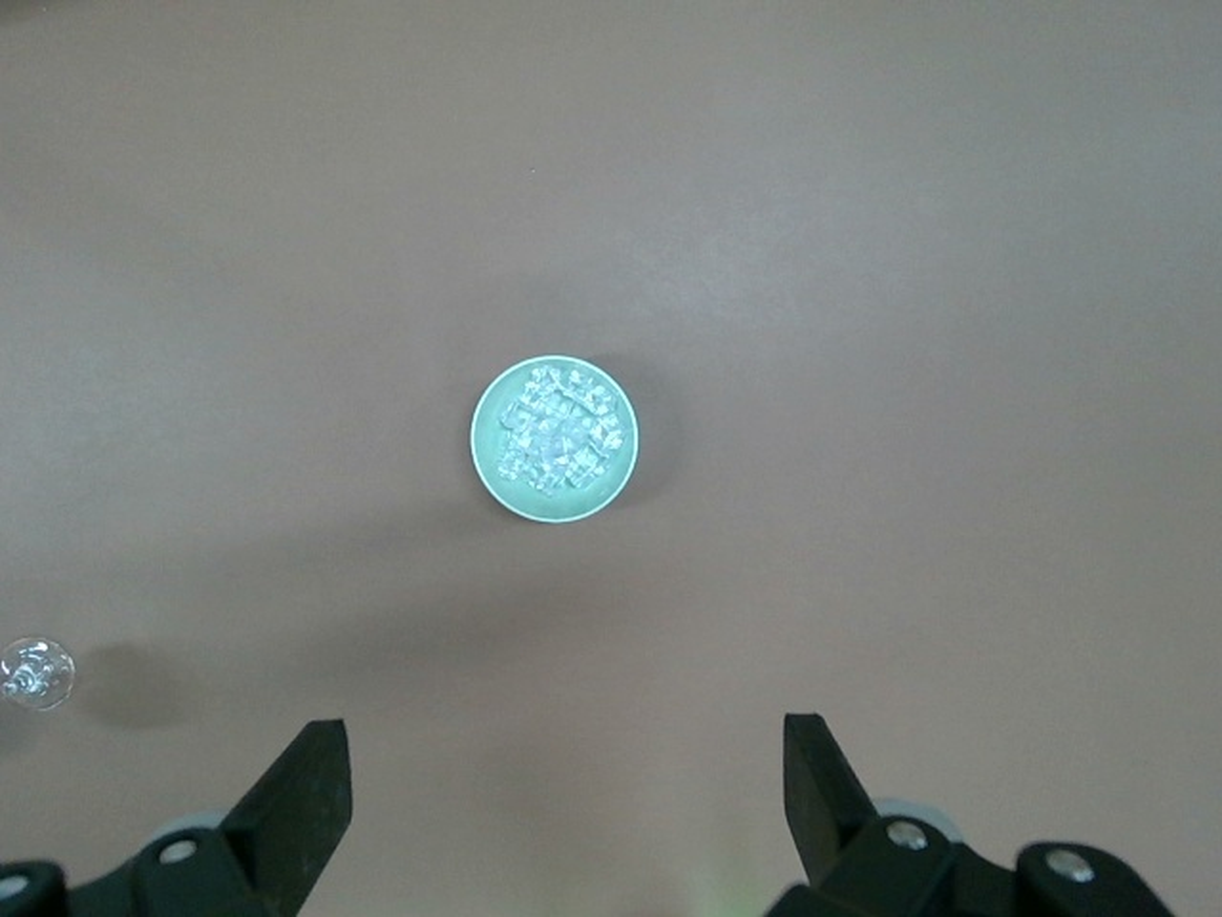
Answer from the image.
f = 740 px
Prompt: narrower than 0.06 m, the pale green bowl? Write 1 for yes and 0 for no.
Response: 0

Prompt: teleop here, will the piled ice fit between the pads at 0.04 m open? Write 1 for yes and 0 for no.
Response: 0

